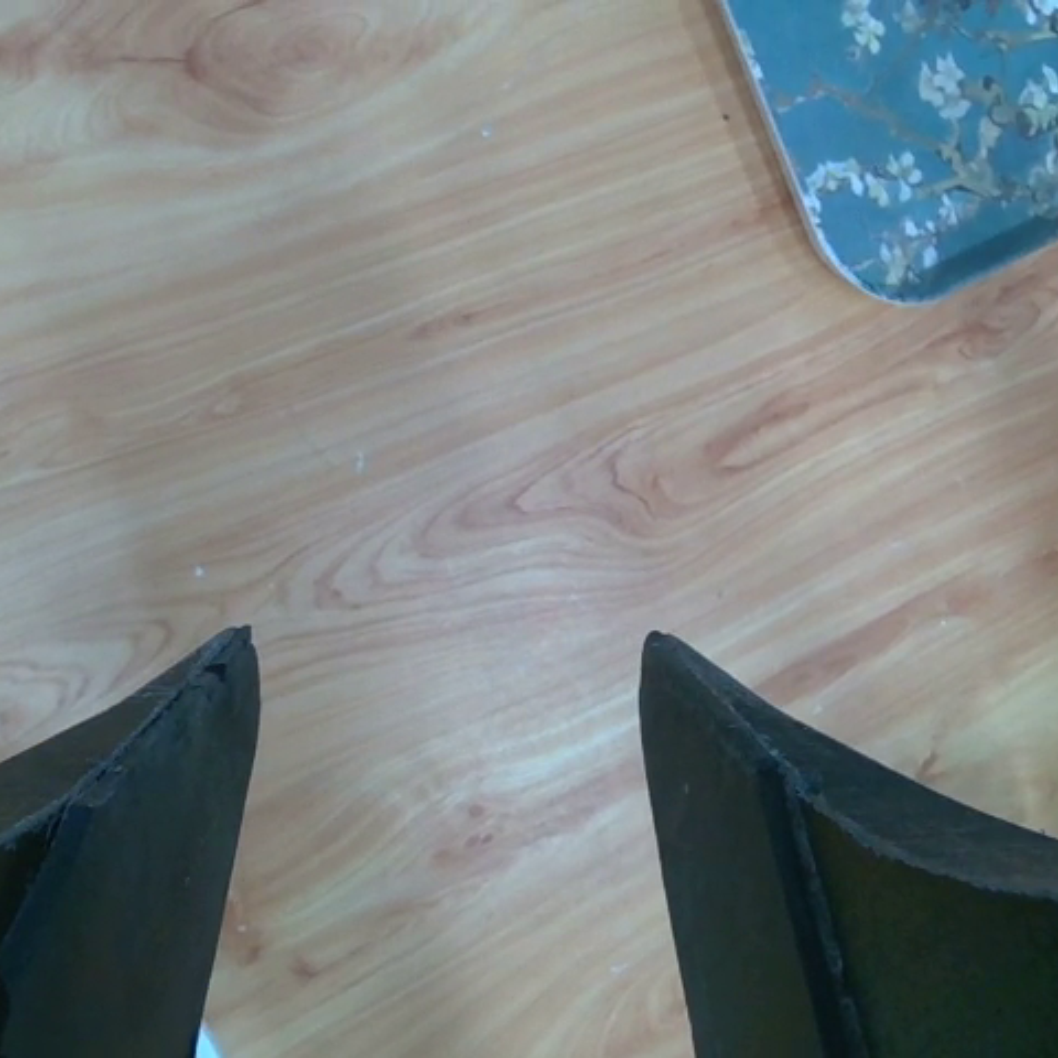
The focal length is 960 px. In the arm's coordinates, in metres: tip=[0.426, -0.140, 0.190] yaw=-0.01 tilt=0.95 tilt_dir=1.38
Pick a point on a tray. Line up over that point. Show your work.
Tray: at (979, 120)
Spot straight below the gripper: (313, 607)
Gap right in the picture ≈ 0.268 m
Gap up in the picture ≈ 0.202 m
Picture right, in the arm's axes = (cos(yaw), sin(yaw)) = (cos(-0.01), sin(-0.01)) = (1.000, -0.010)
Picture up, in the arm's axes = (-sin(yaw), cos(yaw)) = (0.010, 1.000)
Move = gap right × picture right + gap up × picture up = 0.268 × (1.000, -0.010) + 0.202 × (0.010, 1.000) = (0.270, 0.199) m
New position = tip + move = (0.426, -0.140) + (0.270, 0.199) = (0.696, 0.059) m
Length of the move = √(0.270² + 0.199²) = 0.335 m
Lined up before the move (within 0.02 m)? 0.335 ≥ 0.02, so no
